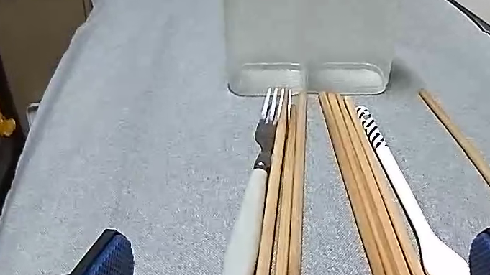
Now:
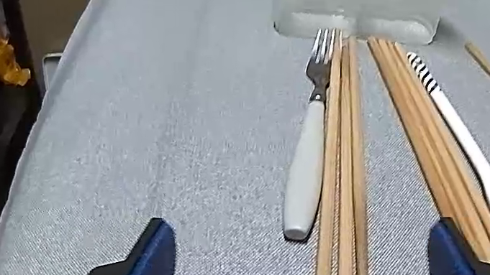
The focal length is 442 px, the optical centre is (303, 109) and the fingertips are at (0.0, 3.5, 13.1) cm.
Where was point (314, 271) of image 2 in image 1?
out of view
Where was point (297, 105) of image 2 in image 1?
[242, 172]
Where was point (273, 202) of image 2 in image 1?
[214, 271]
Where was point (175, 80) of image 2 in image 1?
[132, 146]
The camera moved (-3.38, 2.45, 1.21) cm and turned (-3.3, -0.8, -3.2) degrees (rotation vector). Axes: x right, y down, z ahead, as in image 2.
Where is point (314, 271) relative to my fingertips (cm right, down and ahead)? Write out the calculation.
Match in image 1: out of view, so can't triangulate
Depth by eye ≈ 18.1 cm
Right of the camera ≈ 0.5 cm
Down from the camera ≈ 7.0 cm
From the fingertips = (right, down, depth) - fingertips = (0.5, 7.0, 18.1) - (0.0, 3.5, 13.1) = (0.5, 3.5, 5.0) cm
Would closing now pinch that exact spot? no
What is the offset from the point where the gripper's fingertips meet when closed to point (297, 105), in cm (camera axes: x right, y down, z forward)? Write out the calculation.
Match in image 1: (242, 172)
Lens distortion: small
Without the rotation = (242, 172) rotated by (3.3, 0.8, 3.2) degrees = (246, 143)
Shift in x = 246 - 297 = -51 px
Pixels from centre = 246 - 303 = -57 px
Depth = (focal length · move right - pixels from centre · move ahead) / shift = (442 · (-3.38) - (-57) · 1.21) / (-51) = (-1493.96 - (-68.97)) / (-51) = -1424.99 / (-51) = 27.9 cm
Right of the camera = (x - centre x) · depth / focal length = (297 - 303) · 27.9 / 442 = -0.4 cm
Down from the camera = (y - centre y) · depth / focal length = (105 - 109) · 27.9 / 442 = -0.3 cm
From the fingertips = (right, down, depth) - fingertips = (-0.4, -0.3, 27.9) - (0.0, 3.5, 13.1) = (-0.4, -3.8, 14.8) cm
Would closing now pinch that exact spot? no
